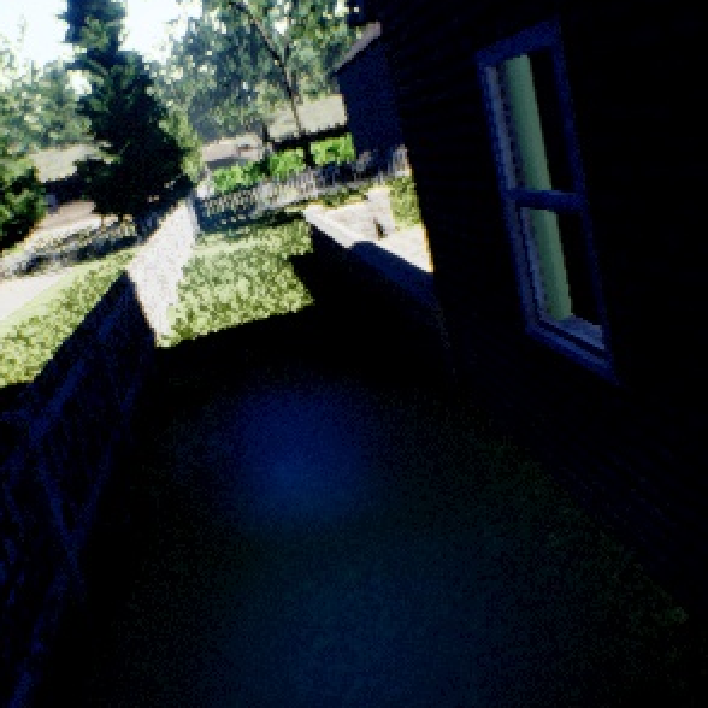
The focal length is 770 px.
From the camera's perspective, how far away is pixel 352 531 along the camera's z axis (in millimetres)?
4811

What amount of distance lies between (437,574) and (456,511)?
72 centimetres

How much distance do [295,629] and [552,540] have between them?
1427 mm

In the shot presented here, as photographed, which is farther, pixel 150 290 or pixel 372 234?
pixel 372 234

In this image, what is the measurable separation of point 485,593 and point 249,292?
10.6 m

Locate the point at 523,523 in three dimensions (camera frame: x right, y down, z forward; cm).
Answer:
(91, 94, 449)

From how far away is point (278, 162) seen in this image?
180 feet

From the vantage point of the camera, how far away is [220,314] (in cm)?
1248

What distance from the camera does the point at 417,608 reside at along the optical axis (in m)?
4.01

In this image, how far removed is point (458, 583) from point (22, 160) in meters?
32.9

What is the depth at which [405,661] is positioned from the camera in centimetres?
354

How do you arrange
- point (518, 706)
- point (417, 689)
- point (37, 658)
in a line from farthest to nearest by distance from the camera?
1. point (37, 658)
2. point (417, 689)
3. point (518, 706)

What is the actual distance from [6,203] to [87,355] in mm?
28617

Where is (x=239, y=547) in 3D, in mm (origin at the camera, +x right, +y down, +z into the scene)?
(-741, 1222, 4822)

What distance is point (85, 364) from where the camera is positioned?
631cm

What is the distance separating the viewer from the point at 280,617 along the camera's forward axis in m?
4.06

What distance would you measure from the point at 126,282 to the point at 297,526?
5395 mm

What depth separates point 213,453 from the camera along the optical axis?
669 centimetres

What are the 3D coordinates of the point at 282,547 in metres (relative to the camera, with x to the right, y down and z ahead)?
(-0.46, 1.19, 4.72)

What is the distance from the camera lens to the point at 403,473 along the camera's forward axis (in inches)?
215

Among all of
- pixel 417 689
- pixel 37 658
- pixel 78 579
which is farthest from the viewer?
pixel 78 579

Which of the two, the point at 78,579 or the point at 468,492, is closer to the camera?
the point at 78,579

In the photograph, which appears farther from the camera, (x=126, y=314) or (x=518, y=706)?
(x=126, y=314)
